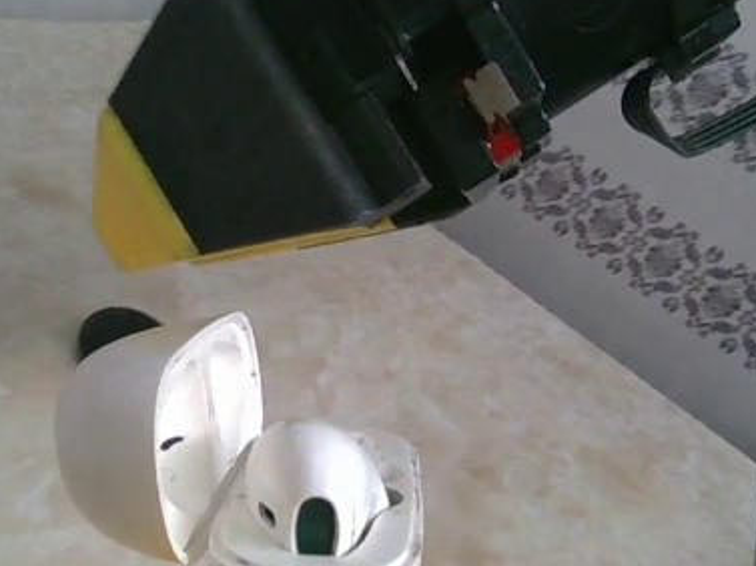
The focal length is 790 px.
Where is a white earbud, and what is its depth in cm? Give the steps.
Pixel: (313, 486)
Opposite edges: (262, 436), (361, 535)
Apparent span = sqrt((361 - 262)**2 + (535 - 436)**2) = 140 px
Physical span ~ 1.4 cm
Depth = focal length * physical span / apparent span = 790 * 1.4 / 140 = 7.9 cm
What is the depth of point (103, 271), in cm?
44.8
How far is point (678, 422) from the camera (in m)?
0.632
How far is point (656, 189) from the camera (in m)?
0.680
